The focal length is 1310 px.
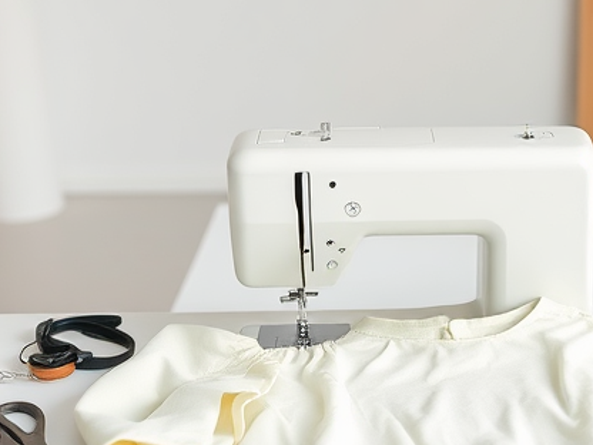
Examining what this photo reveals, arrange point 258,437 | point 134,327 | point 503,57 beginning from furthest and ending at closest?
point 503,57 > point 134,327 > point 258,437

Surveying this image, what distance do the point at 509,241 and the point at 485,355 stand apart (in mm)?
152

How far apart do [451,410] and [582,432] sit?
0.15 meters

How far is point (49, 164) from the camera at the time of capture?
4.89 m

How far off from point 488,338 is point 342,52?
10.7ft

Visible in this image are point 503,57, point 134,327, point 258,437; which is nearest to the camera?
point 258,437

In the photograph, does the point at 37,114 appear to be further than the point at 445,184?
Yes

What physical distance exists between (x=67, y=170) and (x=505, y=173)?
3.65 metres

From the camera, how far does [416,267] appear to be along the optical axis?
2.28m

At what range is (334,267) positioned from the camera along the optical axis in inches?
65.0

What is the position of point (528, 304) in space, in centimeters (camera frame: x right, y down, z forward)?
(30, 11, 167)

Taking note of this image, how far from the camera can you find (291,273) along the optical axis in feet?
5.43

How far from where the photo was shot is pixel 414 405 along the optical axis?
1.48 m

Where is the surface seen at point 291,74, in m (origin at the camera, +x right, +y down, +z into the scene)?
(-0.02, -0.54, 4.83)

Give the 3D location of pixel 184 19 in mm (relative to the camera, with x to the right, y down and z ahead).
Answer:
(-402, -738, 4832)

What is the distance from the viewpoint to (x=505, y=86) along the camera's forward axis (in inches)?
186

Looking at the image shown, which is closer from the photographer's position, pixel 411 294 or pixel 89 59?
pixel 411 294

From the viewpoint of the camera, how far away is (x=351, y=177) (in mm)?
1609

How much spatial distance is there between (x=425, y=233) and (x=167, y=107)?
11.1 feet

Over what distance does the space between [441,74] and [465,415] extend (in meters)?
3.40

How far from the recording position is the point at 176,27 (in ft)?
15.9

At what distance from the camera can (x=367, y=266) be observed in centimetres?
230

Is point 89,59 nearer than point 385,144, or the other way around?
point 385,144
